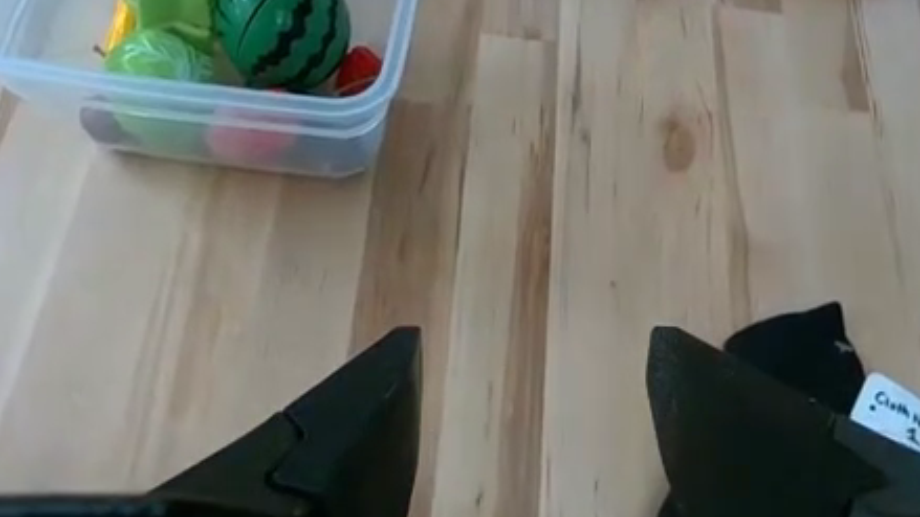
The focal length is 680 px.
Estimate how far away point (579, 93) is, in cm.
36.1
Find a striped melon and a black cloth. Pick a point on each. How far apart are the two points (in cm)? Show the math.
Striped melon: pixel (281, 17), depth ≈ 29.4 cm
Black cloth: pixel (797, 354), depth ≈ 30.9 cm
Gap in the image plane ≈ 27.5 cm
Depth gap = 30.9 - 29.4 = 1.5 cm
Total distance = √(gap in the image plane² + depth gap²) = √(27.5² + 1.5²) = 27.5 cm
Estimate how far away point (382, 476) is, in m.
0.078
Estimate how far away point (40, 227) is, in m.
0.305
